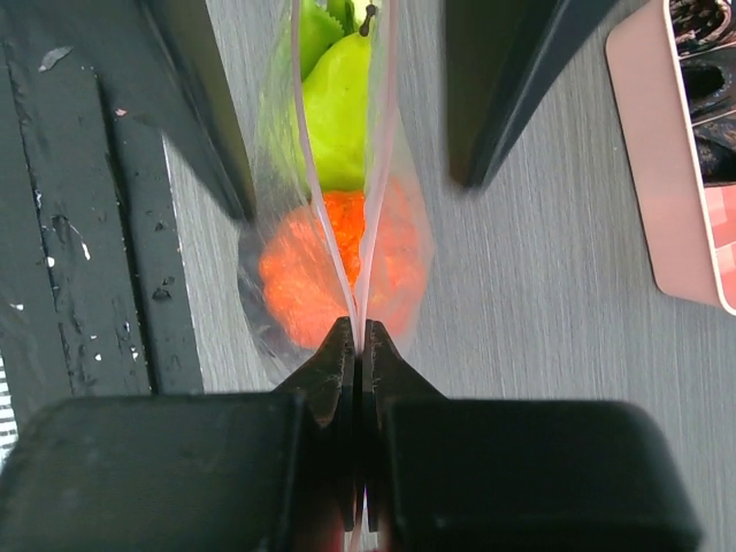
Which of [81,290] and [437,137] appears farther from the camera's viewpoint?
[437,137]

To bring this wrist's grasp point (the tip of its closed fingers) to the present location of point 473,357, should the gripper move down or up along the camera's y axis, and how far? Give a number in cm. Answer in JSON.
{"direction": "down", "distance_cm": 6.3}

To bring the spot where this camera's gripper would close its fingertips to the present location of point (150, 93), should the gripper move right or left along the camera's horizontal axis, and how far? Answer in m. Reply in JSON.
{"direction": "left", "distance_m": 0.032}

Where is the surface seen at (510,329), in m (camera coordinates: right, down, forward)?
(0.142, 0.055, 0.455)

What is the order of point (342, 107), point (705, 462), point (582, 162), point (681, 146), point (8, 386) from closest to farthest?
point (342, 107) → point (8, 386) → point (681, 146) → point (582, 162) → point (705, 462)

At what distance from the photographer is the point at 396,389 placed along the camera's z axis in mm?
87

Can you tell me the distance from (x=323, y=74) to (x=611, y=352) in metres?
0.427

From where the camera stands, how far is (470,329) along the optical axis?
17.56 inches

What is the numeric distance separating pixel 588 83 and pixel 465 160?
0.428 metres

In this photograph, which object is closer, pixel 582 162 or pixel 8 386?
pixel 8 386

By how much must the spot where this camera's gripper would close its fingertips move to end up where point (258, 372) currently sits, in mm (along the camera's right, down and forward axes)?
(-98, 69, 257)

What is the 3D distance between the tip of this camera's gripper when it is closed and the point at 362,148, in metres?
0.115

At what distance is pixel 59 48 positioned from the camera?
1.145 ft

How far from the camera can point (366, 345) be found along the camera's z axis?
0.115 meters

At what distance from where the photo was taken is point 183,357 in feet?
1.316

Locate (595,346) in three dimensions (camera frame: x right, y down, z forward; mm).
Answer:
(241, 76, 479)

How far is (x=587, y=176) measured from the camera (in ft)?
1.509

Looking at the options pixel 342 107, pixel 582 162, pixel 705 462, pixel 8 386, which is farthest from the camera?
pixel 705 462

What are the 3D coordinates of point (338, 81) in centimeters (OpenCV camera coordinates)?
(-1.5, -9.7, 22.3)

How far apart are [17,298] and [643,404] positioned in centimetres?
61.8

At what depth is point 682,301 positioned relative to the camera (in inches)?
19.65

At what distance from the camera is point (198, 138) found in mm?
81

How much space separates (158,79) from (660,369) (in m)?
0.578

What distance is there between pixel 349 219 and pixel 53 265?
0.290m

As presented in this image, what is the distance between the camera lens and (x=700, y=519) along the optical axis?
53.1 cm

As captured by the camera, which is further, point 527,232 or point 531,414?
point 527,232

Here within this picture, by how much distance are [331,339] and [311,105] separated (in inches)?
5.99
